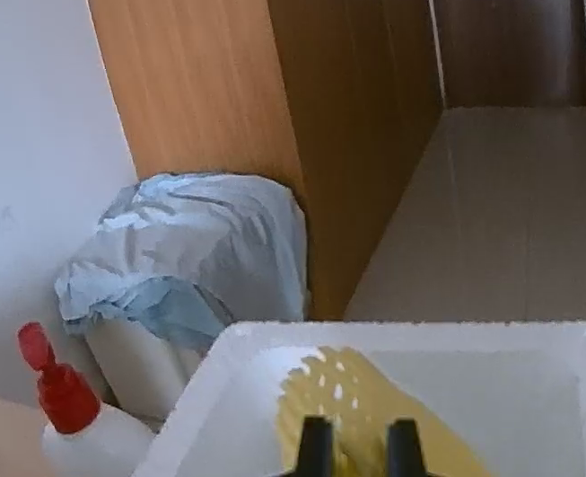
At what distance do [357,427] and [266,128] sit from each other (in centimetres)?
144.3

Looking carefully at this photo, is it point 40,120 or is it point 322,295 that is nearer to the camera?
point 40,120

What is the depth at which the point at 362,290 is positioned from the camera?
6.365 feet

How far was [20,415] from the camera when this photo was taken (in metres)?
0.503

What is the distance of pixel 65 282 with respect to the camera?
138.4 cm

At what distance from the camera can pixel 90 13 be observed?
1.526 metres

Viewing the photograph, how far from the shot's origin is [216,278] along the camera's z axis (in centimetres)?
127.6

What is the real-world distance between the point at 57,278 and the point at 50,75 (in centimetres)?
56.6

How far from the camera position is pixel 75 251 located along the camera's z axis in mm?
1513

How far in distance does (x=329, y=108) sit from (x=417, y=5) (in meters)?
1.699

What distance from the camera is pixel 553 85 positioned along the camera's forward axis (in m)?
3.332

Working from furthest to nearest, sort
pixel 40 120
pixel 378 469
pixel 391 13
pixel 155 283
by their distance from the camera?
1. pixel 391 13
2. pixel 40 120
3. pixel 155 283
4. pixel 378 469

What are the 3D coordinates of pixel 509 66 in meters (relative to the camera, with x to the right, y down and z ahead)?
(1.421, -1.188, 3.394)

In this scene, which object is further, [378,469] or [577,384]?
[577,384]

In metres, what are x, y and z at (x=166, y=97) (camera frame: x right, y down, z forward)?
(-0.382, -0.422, 1.584)

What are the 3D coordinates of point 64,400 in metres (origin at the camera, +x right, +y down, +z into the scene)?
(-0.110, 0.073, 0.237)

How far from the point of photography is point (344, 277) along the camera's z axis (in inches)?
72.52

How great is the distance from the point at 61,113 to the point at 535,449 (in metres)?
1.535

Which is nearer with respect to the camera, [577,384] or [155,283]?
[577,384]

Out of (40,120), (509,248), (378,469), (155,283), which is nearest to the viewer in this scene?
(378,469)

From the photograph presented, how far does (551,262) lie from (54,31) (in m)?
1.797

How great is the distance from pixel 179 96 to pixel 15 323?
0.782 metres

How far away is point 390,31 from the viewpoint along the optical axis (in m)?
2.433
